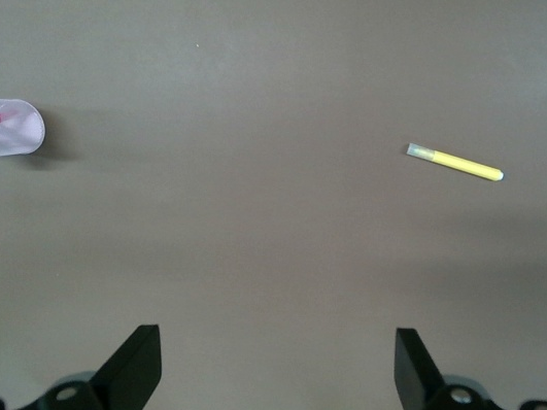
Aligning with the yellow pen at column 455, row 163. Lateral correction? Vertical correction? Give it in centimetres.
The planar move that aligns the end effector with the yellow pen at column 455, row 163 is 21.5 cm to the right and 5.3 cm up.
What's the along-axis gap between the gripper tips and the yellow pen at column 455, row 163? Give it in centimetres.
The remaining forward travel before the fingers are even with the yellow pen at column 455, row 163 is 38.5 cm.
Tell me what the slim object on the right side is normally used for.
It looks like a marker or pen, which is normally used for writing, drawing or colouring.
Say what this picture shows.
A yellow marker-like pen lies on the right of a grey surface, a pale rounded object is partly in view at the left edge, and two black gripper fingers show at the bottom.
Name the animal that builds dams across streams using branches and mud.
The beaver builds dams from branches and mud.
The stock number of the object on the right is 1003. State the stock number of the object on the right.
Its stock number is 1003.
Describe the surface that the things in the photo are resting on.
They are on a plain, smooth grey surface.
